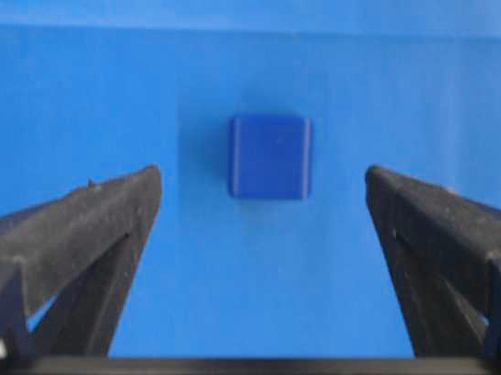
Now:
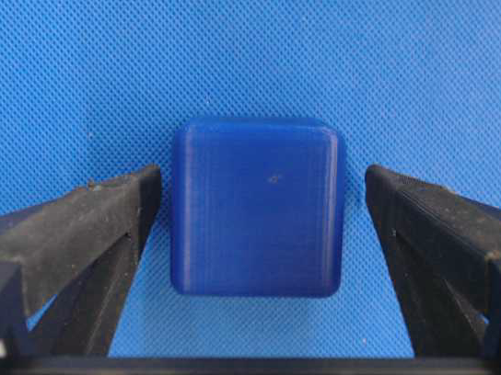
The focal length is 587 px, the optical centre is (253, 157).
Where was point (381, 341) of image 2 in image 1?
[335, 242]
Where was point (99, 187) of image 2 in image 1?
on the gripper
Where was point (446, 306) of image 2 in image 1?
on the gripper
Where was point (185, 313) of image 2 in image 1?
[228, 225]
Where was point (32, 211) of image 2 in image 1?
on the gripper
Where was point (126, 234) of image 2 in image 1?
on the gripper
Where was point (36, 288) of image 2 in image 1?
on the gripper
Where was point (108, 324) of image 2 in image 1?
on the gripper
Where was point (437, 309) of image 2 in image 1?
on the gripper
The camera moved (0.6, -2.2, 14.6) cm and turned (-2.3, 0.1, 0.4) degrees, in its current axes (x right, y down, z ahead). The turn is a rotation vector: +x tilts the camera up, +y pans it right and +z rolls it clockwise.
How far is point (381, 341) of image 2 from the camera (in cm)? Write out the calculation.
Same point in image 1: (335, 242)
Lens distortion: small
Without the rotation = (335, 242) rotated by (2.3, -0.1, -0.4) degrees = (334, 217)
Parallax in y = 217 - 341 = -124 px
Pixels from centre = 217 - 157 = 60 px
Depth = (focal length * move down - pixels from centre * move ahead) / parallax = (587 * (-2.2) - 60 * 14.6) / (-124) = (-1291.4 - 876) / (-124) = -2167.4 / (-124) = 17.5 cm
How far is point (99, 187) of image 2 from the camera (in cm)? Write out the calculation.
Same point in image 1: it moves with the camera, so can't triangulate
Depth by eye: about 13.9 cm
